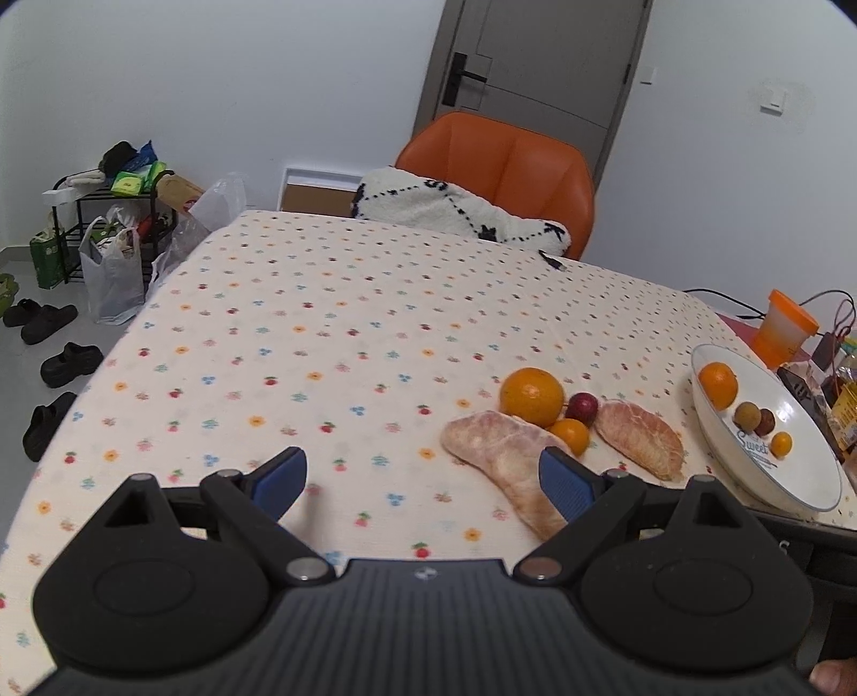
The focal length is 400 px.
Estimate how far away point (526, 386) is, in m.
0.217
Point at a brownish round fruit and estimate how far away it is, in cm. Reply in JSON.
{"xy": [748, 416], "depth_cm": 26.6}
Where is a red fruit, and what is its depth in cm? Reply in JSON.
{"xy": [581, 409], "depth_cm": 23.1}
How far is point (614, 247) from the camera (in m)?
1.514
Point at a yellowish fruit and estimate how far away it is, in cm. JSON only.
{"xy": [531, 392], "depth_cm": 21.4}
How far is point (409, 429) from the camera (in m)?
0.213
